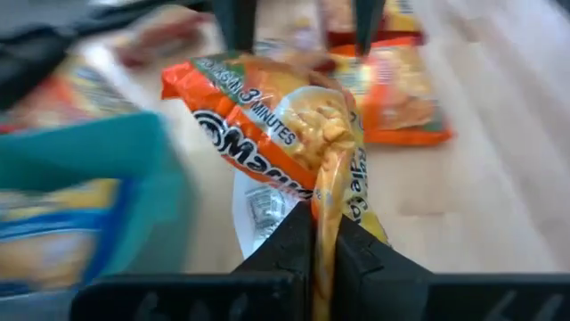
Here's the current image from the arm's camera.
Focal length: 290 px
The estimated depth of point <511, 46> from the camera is 32 cm.
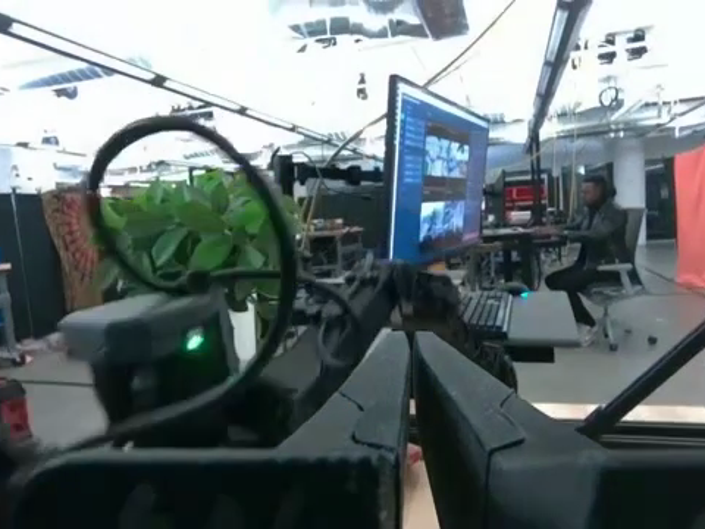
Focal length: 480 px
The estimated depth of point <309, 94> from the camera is 503 cm.
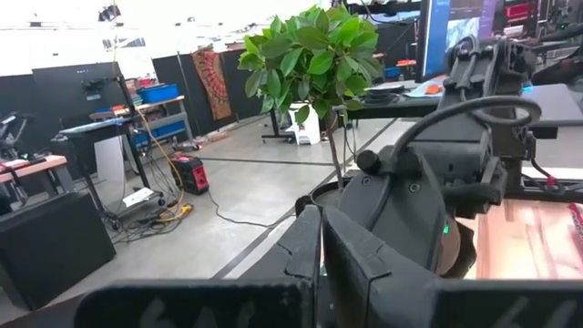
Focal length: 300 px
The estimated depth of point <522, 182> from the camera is 63 cm.
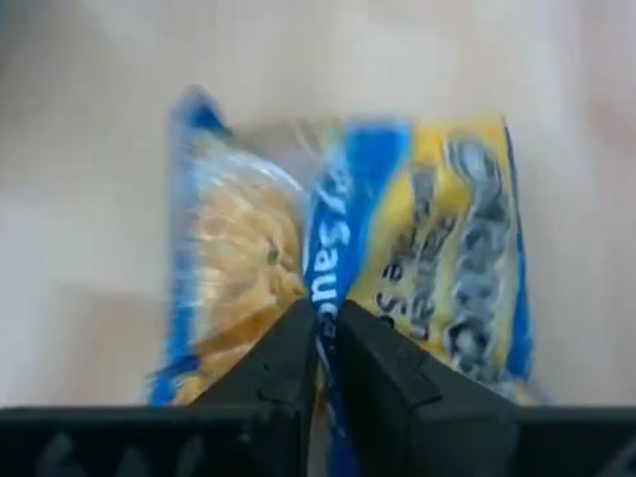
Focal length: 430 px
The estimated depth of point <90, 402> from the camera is 13 cm.
